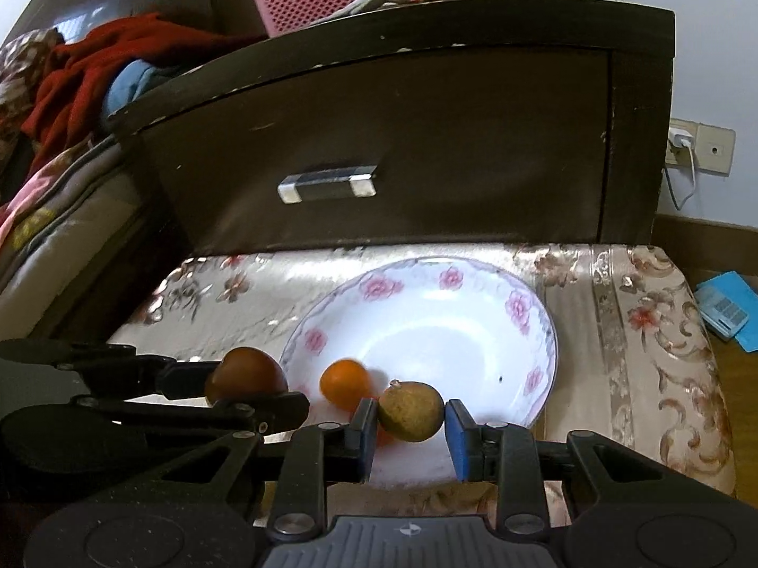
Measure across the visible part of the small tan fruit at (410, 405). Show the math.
Physical span ~ 2.1 cm
Endpoints: (410, 442), (411, 381)
Apparent span = sqrt((411 - 410)**2 + (442 - 381)**2) = 61 px
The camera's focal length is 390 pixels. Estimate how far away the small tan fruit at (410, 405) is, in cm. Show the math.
Distance from the camera = focal length * physical span / apparent span = 390 * 2.1 / 61 = 13.4 cm
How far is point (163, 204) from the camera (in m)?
0.378
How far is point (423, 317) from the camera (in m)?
0.284
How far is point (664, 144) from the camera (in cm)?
21.8
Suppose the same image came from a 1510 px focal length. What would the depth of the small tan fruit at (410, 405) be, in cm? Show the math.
Distance from the camera = focal length * physical span / apparent span = 1510 * 2.1 / 61 = 52.0 cm
